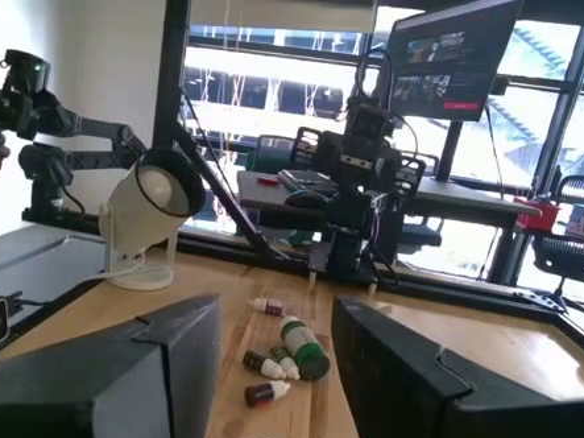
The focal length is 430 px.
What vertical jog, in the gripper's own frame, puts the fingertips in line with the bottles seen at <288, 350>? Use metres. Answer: down by 0.237
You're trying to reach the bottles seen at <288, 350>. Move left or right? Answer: right
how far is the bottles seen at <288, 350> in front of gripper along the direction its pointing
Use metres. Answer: 0.316
